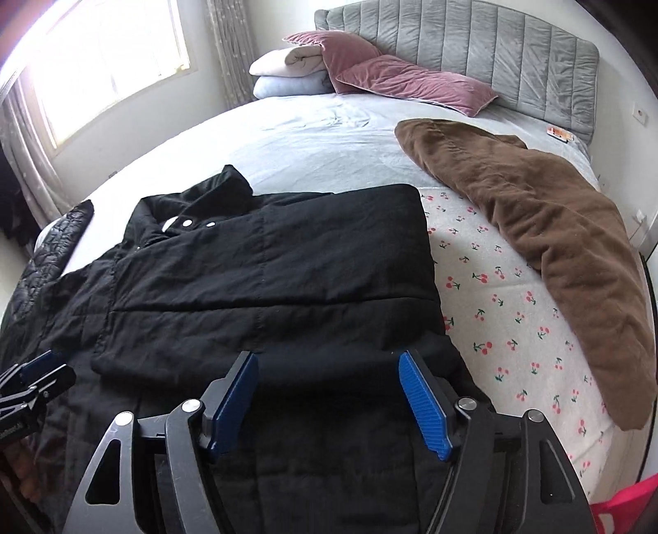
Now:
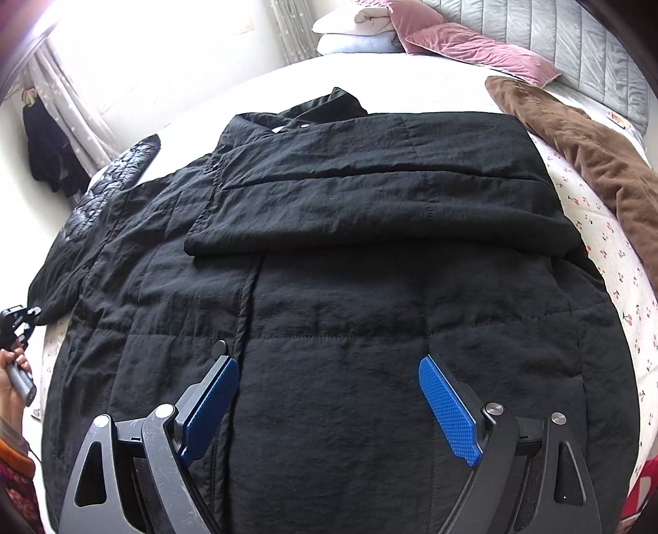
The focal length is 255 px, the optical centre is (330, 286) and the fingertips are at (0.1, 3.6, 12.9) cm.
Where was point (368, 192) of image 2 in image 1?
[203, 341]
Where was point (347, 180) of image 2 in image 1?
[193, 320]
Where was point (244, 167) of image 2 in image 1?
[128, 286]
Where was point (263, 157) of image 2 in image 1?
[142, 275]
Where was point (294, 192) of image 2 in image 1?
[155, 330]
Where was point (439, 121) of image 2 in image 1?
[300, 219]
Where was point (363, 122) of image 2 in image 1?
[226, 228]
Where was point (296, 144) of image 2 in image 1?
[166, 261]
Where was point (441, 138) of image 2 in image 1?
[296, 246]
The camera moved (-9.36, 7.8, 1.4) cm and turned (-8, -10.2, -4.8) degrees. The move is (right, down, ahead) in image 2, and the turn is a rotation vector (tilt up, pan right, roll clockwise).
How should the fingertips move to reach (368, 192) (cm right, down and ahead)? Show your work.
Same point in image 1: (203, 341)
Lens distortion: too large to triangulate
Depth by eye ≈ 17.8 cm
Right of the camera ≈ 2.8 cm
Down from the camera ≈ -7.0 cm
Offset = (right, down, depth) - fingertips = (2.8, -7.0, 17.8) - (0.1, 3.6, 12.9) = (2.7, -10.6, 4.9) cm
Would closing now pinch that exact spot? no
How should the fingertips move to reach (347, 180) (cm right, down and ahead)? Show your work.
Same point in image 1: (193, 320)
Lens distortion: too large to triangulate
Depth by eye ≈ 19.2 cm
Right of the camera ≈ 1.4 cm
Down from the camera ≈ -8.6 cm
Offset = (right, down, depth) - fingertips = (1.4, -8.6, 19.2) - (0.1, 3.6, 12.9) = (1.3, -12.2, 6.3) cm
Would closing now pinch that exact spot? no
